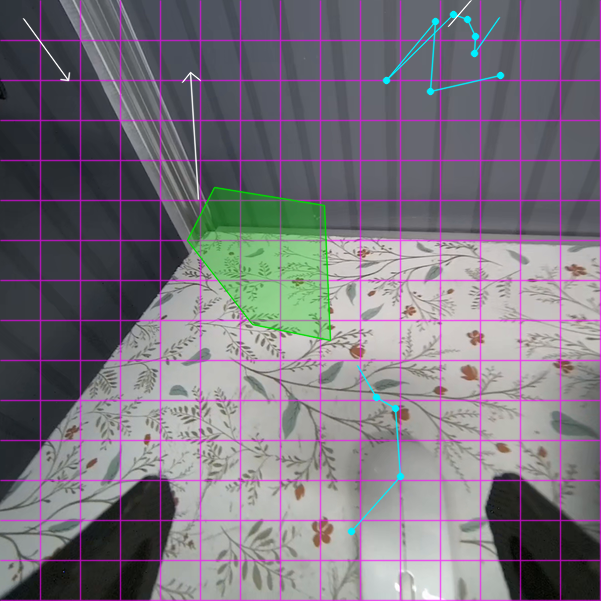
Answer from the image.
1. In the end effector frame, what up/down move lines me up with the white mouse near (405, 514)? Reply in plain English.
I'd say 12.5 cm down.
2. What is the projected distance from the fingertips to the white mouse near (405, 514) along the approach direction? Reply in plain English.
7.3 cm along the approach axis.
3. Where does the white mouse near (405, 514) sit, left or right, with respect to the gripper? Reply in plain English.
Right, I think.
